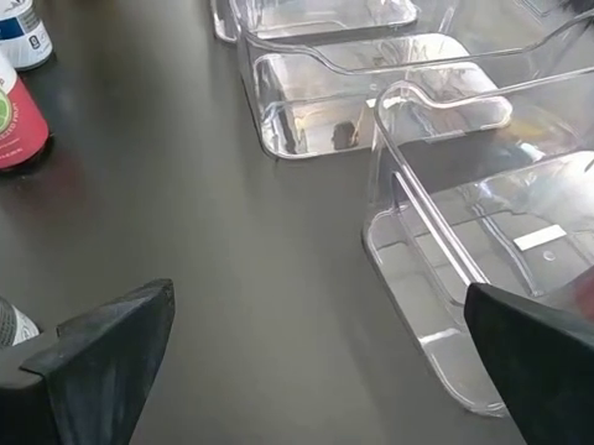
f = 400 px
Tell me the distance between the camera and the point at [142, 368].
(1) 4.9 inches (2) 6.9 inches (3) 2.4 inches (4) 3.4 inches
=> (4) 3.4 inches
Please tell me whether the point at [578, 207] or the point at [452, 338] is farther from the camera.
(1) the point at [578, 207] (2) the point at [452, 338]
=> (1) the point at [578, 207]
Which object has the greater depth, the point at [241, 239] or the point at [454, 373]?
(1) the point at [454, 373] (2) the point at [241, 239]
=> (2) the point at [241, 239]
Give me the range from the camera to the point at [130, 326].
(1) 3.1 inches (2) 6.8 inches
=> (1) 3.1 inches
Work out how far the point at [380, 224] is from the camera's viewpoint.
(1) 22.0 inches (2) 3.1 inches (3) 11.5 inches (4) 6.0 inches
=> (3) 11.5 inches
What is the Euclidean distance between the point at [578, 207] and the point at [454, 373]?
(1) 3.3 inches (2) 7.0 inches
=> (2) 7.0 inches
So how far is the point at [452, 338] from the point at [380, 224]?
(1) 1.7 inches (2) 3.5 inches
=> (2) 3.5 inches
